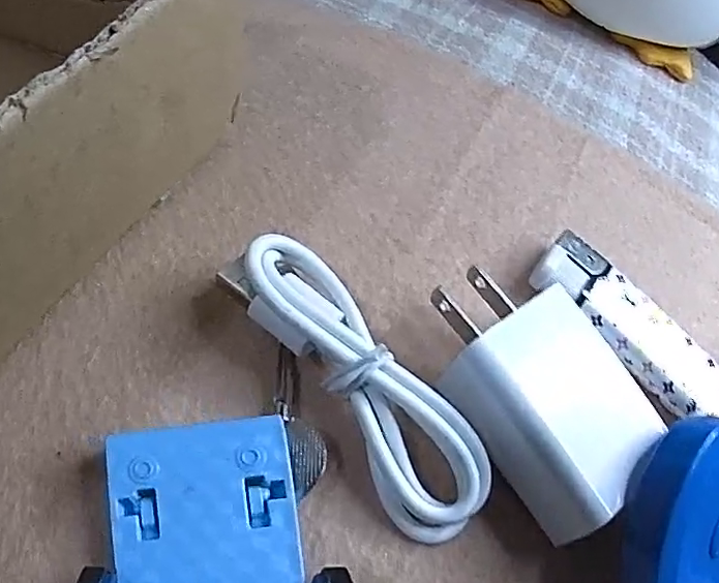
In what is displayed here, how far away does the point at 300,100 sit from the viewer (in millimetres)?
196

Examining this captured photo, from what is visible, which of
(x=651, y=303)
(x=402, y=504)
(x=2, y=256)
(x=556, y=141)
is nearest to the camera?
(x=2, y=256)

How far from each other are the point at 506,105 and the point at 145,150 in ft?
0.43

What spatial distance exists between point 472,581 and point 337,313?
0.07 m

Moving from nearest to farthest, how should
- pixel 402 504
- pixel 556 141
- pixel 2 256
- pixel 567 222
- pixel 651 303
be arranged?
pixel 2 256, pixel 402 504, pixel 651 303, pixel 567 222, pixel 556 141

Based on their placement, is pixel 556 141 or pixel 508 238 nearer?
pixel 508 238

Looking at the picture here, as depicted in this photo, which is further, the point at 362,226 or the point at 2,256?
the point at 362,226

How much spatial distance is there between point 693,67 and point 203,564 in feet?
1.02

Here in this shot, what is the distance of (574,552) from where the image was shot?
134mm

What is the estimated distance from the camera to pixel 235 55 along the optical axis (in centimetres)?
15.2

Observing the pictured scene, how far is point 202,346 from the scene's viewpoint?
14.3cm

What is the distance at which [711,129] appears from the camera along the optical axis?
0.25 metres

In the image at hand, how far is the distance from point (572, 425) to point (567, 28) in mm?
209

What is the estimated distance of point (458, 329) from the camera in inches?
5.79

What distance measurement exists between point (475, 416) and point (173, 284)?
0.254 feet

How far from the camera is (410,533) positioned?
127mm

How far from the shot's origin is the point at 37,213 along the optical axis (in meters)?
0.11

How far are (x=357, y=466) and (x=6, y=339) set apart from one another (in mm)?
82

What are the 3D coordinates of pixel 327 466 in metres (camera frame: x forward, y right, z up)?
(0.134, -0.006, -0.037)

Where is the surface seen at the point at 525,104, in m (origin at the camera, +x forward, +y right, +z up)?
(0.217, 0.061, 0.067)

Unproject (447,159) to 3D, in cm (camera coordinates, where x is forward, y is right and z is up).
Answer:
(19.3, 2.8, 4.1)

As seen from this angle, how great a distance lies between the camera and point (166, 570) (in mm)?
107
